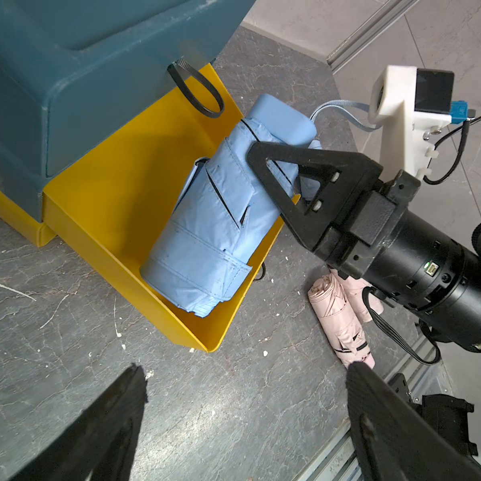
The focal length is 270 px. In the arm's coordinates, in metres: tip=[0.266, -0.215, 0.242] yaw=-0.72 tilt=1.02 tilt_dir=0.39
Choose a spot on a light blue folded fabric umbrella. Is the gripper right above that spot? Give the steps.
Light blue folded fabric umbrella: pixel (208, 233)
Where the gripper would land: (109, 362)
Gap right in the picture ≈ 0.019 m
Gap up in the picture ≈ 0.082 m
Picture right, in the arm's axes = (cos(yaw), sin(yaw)) = (cos(-0.72), sin(-0.72)) = (0.752, -0.659)
Picture up, in the arm's axes = (-sin(yaw), cos(yaw)) = (0.659, 0.752)
Move = gap right * picture right + gap up * picture up = 0.019 * (0.752, -0.659) + 0.082 * (0.659, 0.752) = (0.068, 0.049) m
Target = tip + move = (0.266, -0.215) + (0.068, 0.049) = (0.334, -0.166) m
Length of the move = sqrt(0.068^2 + 0.049^2) = 0.084 m
Lined up (within 0.02 m)? 0.084 >= 0.02, so no
